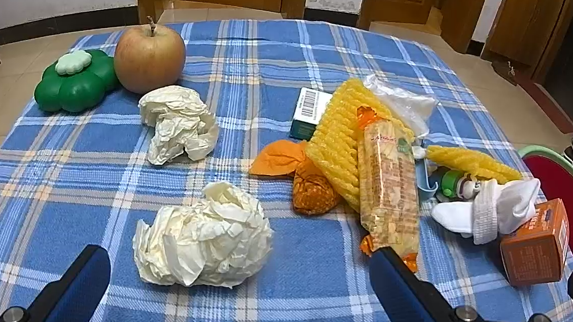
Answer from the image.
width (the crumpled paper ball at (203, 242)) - 4.5 centimeters
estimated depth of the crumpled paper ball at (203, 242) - 13.2 centimeters
